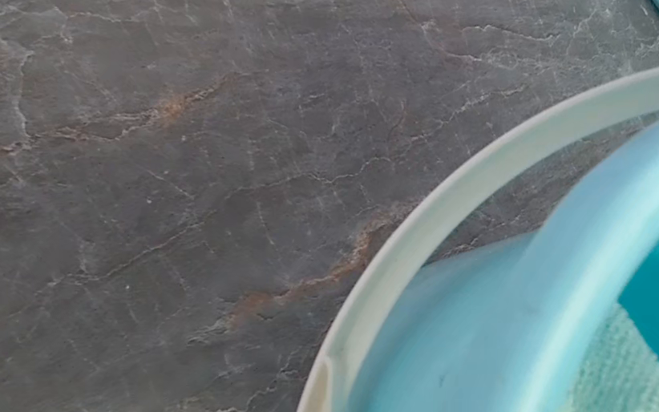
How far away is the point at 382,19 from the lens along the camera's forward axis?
339 millimetres

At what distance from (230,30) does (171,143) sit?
6.9cm

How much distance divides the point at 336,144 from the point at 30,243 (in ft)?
0.487

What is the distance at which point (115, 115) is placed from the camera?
0.288 meters

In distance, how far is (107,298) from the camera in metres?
0.260

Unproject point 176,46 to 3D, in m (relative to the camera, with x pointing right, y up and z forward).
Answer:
(-0.073, 0.073, 0.305)

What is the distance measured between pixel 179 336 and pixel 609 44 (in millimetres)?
339

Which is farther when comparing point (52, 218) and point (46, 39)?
point (46, 39)

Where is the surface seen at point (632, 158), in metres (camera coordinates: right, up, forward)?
(0.044, 0.007, 0.074)

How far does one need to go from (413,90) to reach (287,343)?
157mm

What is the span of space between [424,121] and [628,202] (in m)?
0.261

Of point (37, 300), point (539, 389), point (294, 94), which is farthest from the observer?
point (294, 94)

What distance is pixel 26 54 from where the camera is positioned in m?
0.288

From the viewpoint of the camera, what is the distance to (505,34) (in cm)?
35.8

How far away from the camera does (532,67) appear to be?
0.355 metres

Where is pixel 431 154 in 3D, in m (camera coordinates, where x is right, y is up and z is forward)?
(0.062, 0.027, 0.318)

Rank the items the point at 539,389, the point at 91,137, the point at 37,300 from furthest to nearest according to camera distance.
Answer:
the point at 91,137 → the point at 37,300 → the point at 539,389

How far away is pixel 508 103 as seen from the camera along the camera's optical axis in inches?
13.48

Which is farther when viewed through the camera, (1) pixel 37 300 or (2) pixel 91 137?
(2) pixel 91 137

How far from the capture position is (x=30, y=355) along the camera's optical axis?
0.248 metres

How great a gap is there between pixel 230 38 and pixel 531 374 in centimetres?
28.2

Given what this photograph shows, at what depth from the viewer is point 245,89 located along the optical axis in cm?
30.6

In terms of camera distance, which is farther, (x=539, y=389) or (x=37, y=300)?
(x=37, y=300)
